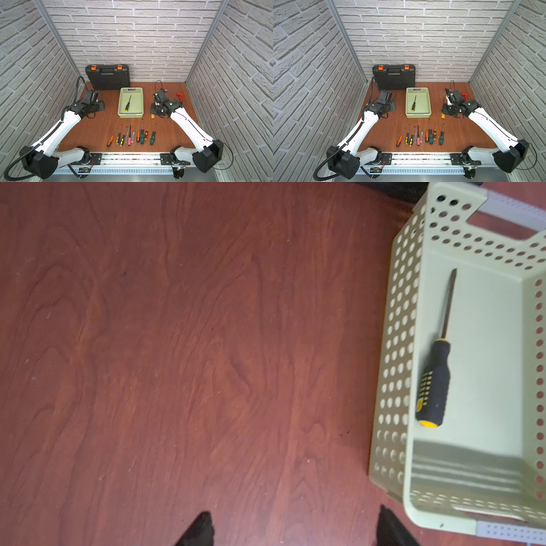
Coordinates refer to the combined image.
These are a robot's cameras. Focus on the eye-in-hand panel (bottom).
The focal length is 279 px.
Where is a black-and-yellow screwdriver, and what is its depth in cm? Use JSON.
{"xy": [435, 381], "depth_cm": 30.2}
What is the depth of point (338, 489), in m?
0.29
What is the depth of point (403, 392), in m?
0.25
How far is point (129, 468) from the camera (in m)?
0.26
